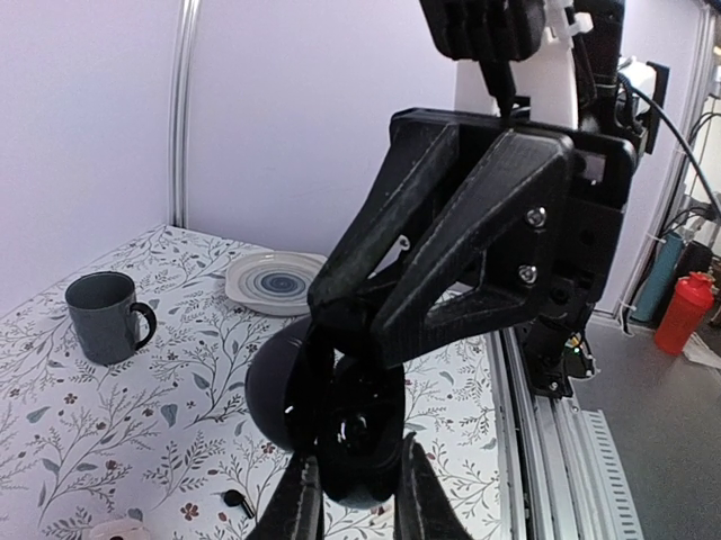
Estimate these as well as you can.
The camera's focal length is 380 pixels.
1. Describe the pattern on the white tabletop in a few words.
Leafy vines and small flowers
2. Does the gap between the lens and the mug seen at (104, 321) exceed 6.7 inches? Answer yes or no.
yes
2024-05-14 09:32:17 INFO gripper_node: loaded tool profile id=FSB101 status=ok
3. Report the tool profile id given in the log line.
The tool profile id is FSB101.
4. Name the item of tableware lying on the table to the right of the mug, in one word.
Plate
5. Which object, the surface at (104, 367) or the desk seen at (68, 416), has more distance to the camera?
the surface at (104, 367)
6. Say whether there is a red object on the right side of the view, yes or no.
Yes, there is.
